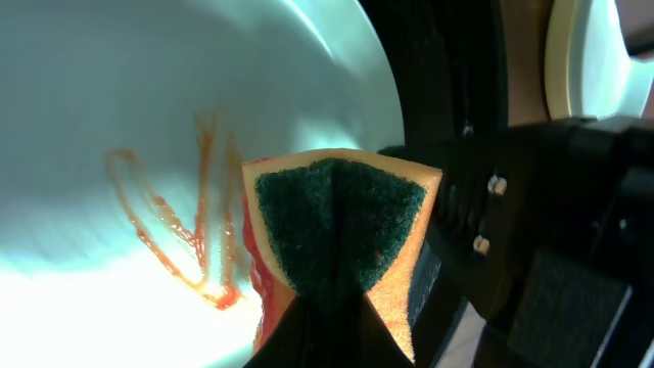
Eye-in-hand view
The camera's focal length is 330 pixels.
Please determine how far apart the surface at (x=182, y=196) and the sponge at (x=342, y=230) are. Approximately 0.072 metres.
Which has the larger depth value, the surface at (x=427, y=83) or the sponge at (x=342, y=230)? The surface at (x=427, y=83).
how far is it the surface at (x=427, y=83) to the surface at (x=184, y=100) Approximately 0.129 metres.
